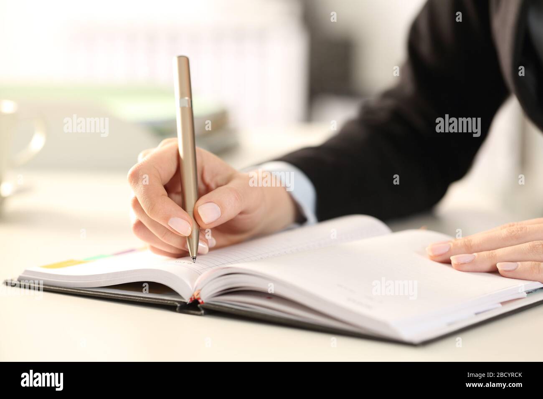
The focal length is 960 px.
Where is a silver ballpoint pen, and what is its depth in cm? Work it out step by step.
Location: (186, 146)
Edge pixels: (179, 55), (194, 260)
Span in pixels = √((194 − 179)² + (260 − 55)²) = 206 px
Physical span ≈ 12.8 cm
Depth = focal length × physical span ÷ span in pixels = 960 × 12.8 ÷ 206 = 59.7 cm
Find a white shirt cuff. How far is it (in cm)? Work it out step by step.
Location: (294, 186)
Edge pixels: (271, 162), (316, 221)
Span in pixels = √((316 − 271)² + (221 − 162)²) = 74 px
Physical span ≈ 5.6 cm
Depth = focal length × physical span ÷ span in pixels = 960 × 5.6 ÷ 74 = 72.6 cm
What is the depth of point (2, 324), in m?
0.527
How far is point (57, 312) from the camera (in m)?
0.541
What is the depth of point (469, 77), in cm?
86.1
